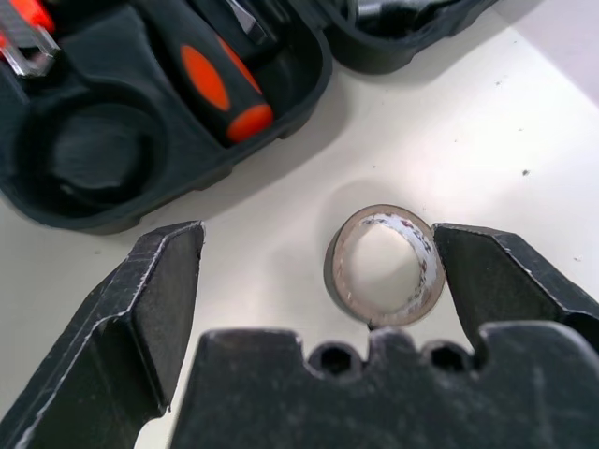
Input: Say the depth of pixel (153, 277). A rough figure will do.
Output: ~66 mm
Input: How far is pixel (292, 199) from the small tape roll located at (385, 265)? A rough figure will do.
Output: ~49 mm
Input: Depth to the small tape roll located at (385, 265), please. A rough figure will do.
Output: ~159 mm
